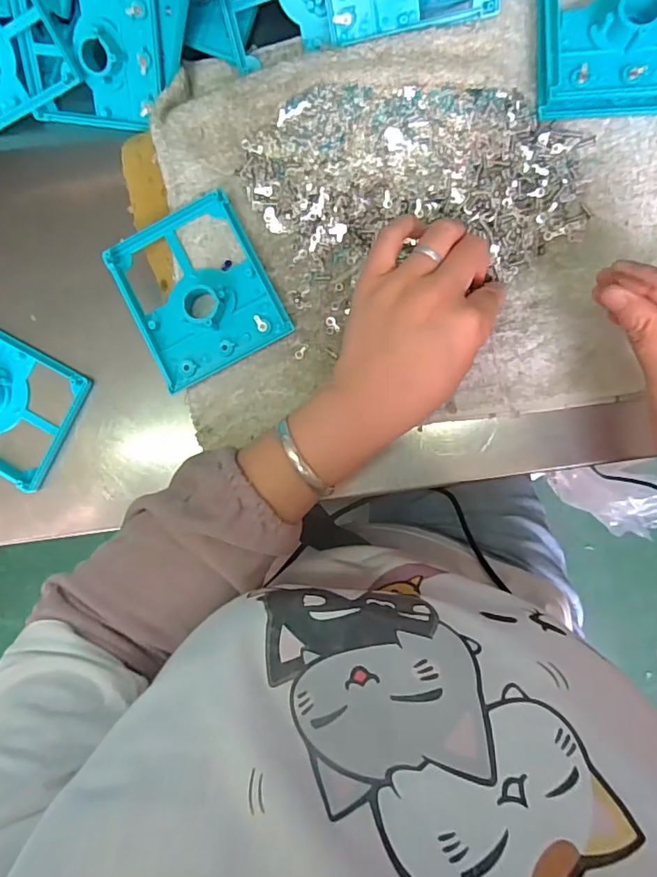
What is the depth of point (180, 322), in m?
0.353
